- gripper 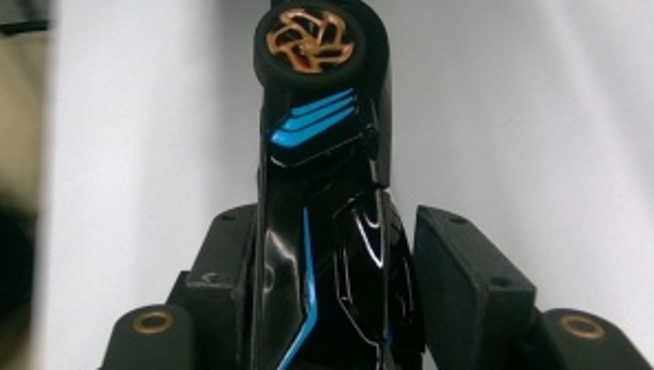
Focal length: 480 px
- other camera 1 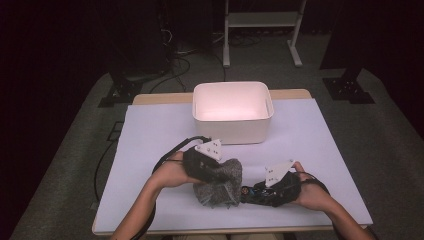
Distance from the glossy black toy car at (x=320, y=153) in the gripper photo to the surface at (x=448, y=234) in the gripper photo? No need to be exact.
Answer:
approximately 3 cm
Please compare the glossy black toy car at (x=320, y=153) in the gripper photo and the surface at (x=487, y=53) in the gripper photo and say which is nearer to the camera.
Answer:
the glossy black toy car at (x=320, y=153) in the gripper photo
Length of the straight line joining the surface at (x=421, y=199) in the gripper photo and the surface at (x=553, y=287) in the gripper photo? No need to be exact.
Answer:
approximately 5 cm
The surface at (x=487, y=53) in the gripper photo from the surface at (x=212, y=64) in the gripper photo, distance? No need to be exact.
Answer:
approximately 10 cm
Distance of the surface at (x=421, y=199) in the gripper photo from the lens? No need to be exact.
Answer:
approximately 16 cm
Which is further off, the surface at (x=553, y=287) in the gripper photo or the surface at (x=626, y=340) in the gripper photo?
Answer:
the surface at (x=553, y=287) in the gripper photo
